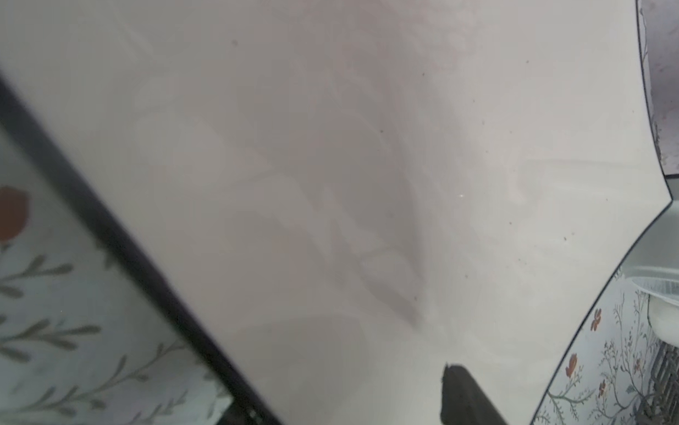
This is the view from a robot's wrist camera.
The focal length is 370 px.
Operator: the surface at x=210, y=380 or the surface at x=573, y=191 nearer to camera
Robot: Closer: the surface at x=210, y=380
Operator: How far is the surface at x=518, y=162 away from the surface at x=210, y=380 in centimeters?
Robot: roughly 12.1 cm
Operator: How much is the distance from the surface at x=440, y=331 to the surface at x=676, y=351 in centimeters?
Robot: About 38.3 cm.
